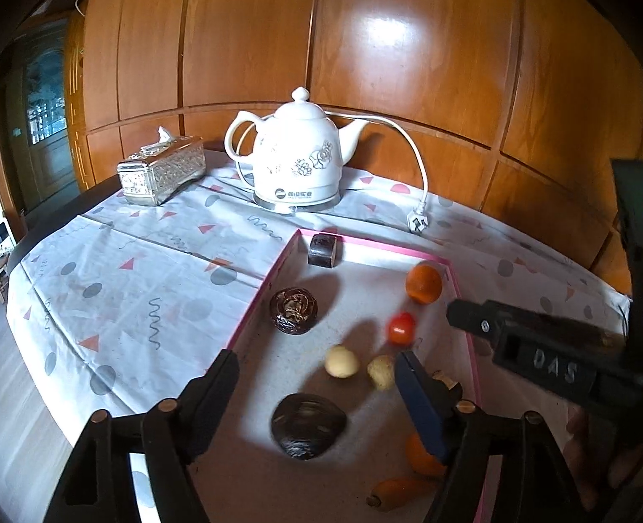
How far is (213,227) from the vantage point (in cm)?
35.1

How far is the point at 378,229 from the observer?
0.349 metres

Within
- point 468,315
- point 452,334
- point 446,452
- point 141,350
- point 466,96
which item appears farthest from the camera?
point 466,96

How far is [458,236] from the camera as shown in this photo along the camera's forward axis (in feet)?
1.314

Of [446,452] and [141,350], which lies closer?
[446,452]

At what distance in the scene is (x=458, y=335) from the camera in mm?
211

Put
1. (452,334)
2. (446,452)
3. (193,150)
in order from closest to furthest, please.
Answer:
(446,452) < (452,334) < (193,150)

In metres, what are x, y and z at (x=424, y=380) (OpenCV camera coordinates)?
(0.039, 0.043, 0.083)

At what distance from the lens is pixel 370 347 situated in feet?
0.685

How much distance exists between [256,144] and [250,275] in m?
0.221

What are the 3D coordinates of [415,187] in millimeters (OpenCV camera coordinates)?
(177, -141, 454)

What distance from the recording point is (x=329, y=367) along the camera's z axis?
0.180m

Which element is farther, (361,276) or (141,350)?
(361,276)

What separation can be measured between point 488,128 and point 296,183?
37.4 cm

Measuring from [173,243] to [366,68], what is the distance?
450mm

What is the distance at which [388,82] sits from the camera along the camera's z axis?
1.270 feet

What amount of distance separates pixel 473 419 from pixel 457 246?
0.338 meters

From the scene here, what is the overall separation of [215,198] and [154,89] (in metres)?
0.532

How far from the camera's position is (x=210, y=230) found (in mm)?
346

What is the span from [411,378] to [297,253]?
0.221 meters

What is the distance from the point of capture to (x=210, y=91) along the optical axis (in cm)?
49.8

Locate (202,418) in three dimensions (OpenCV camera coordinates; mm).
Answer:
(-38, 50, 65)

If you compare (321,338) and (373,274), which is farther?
(373,274)
